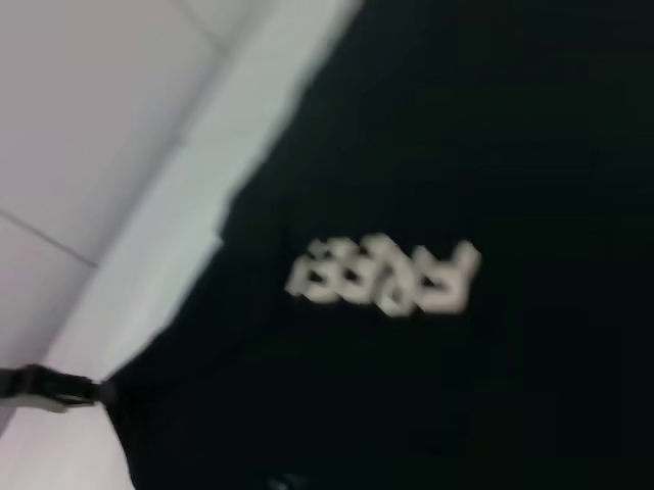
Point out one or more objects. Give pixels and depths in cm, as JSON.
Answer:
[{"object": "shirt", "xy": [491, 132], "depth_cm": 41.6}]

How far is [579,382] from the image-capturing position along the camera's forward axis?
28.5cm

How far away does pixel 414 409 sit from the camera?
0.342 meters

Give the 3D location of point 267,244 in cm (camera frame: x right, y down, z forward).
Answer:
(-5.7, -0.2, 53.6)

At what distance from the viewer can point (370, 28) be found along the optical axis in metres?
0.626

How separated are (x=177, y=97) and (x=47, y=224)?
0.266 metres

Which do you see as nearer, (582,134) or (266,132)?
(582,134)

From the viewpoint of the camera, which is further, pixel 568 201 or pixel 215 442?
pixel 215 442

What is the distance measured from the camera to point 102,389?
1.974ft

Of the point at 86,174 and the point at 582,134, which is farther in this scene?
the point at 86,174

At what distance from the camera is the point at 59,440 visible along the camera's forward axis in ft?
2.108

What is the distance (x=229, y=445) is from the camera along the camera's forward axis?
438 mm

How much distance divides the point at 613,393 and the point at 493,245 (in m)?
0.114

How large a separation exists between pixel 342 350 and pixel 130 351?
1.021 feet

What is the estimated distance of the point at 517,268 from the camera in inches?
13.46

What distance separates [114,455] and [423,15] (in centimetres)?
48.3

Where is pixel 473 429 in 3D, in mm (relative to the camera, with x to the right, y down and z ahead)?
(70, 92, 311)

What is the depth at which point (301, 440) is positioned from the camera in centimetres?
39.0
